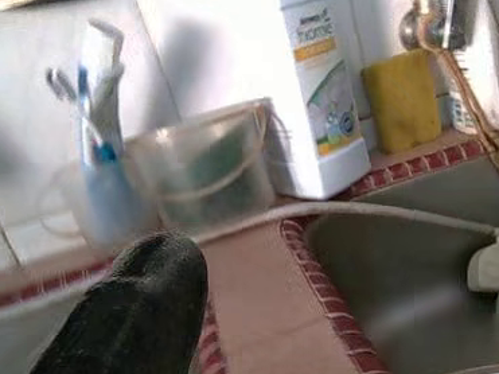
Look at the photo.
Determine the vector, in centimeters, from the camera's origin to the yellow sponge, with components along x forward, y right, z down. 54.3, 6.7, -14.0
